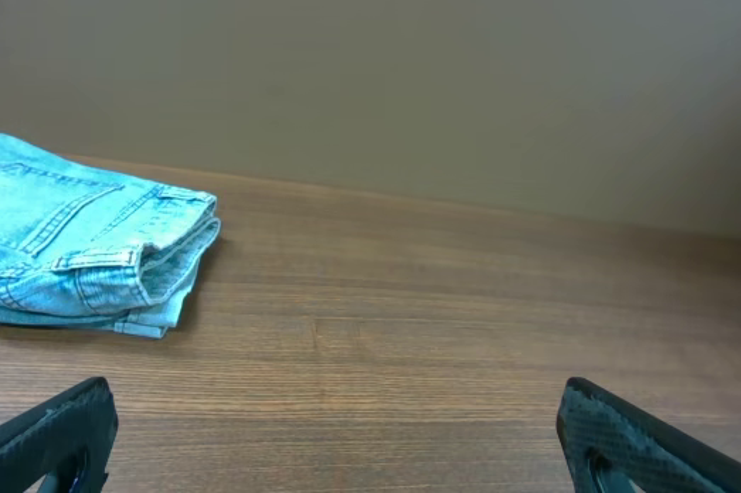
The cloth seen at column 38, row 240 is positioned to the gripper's left.
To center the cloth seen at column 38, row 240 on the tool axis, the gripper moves 22.6 cm to the left and 7.9 cm down.
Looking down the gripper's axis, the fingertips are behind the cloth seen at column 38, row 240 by 23.6 cm.
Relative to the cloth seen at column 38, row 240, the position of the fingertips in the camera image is lower.
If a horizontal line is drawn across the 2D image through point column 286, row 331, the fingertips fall below it.
